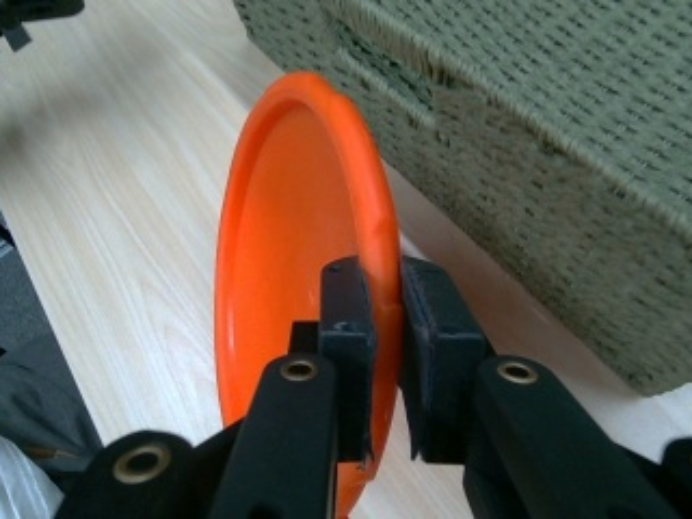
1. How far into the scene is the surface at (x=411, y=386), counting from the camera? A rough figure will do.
0.08m
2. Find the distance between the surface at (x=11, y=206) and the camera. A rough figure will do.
0.38m
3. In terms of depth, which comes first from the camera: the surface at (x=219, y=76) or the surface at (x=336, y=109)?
The surface at (x=336, y=109)
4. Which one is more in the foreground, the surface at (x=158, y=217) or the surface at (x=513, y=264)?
The surface at (x=513, y=264)
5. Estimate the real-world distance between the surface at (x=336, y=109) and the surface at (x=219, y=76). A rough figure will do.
0.30m
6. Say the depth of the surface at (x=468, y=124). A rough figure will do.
0.20m
